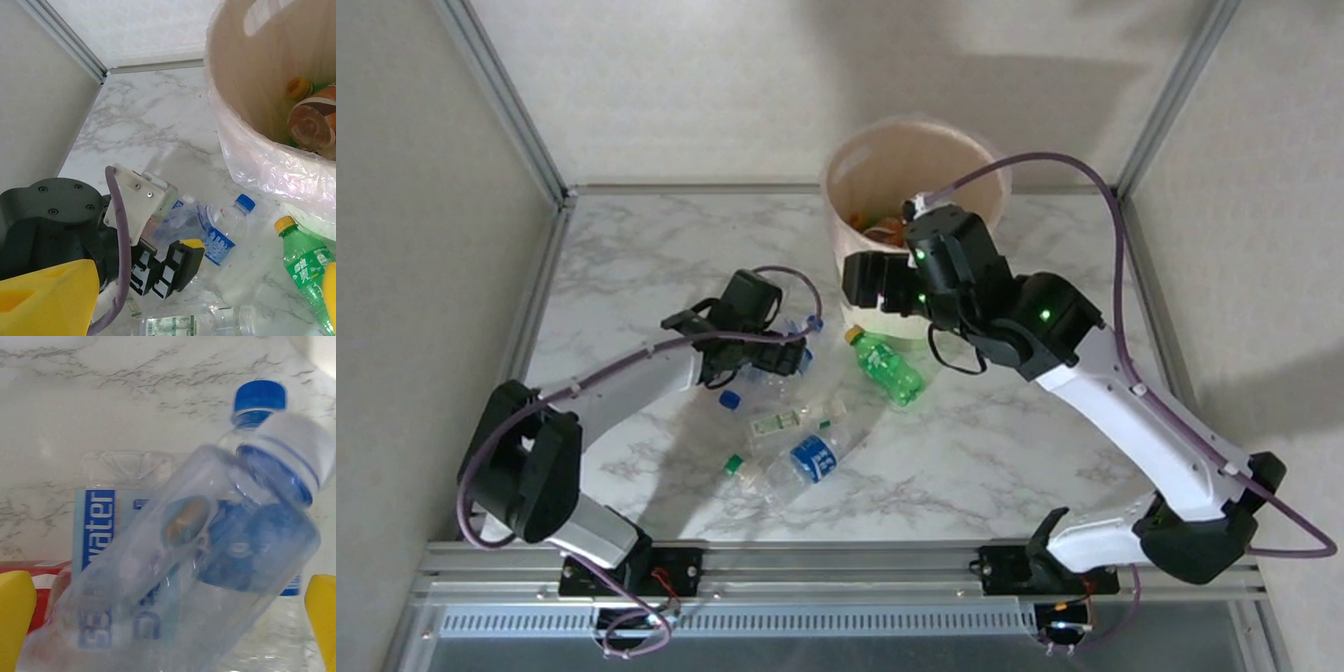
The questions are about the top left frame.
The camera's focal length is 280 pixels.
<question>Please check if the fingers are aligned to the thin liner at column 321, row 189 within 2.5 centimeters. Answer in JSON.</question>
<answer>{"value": false}</answer>
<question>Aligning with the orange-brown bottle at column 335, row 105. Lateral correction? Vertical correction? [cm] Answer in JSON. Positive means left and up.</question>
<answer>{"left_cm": -12.9, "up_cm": 1.4}</answer>
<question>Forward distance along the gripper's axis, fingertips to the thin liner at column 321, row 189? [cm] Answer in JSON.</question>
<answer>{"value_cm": 6.6}</answer>
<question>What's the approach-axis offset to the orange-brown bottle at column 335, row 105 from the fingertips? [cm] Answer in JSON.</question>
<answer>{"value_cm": 22.0}</answer>
